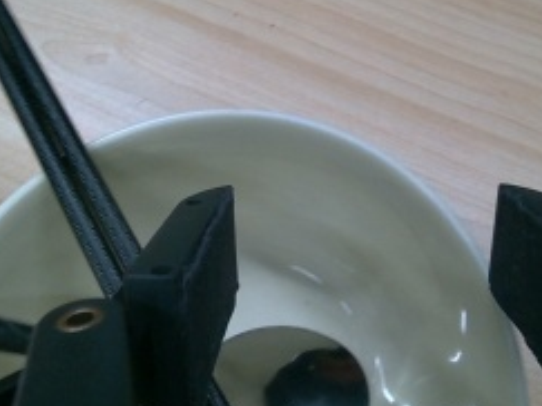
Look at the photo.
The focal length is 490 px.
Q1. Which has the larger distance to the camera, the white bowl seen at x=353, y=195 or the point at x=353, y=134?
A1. point at x=353, y=134

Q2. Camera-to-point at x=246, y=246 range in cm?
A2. 15.3

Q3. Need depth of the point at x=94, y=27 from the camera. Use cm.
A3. 21.7

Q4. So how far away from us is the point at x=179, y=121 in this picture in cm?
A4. 11.8

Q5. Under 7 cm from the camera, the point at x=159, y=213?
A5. no

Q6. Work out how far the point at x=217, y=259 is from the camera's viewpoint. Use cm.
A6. 8.3

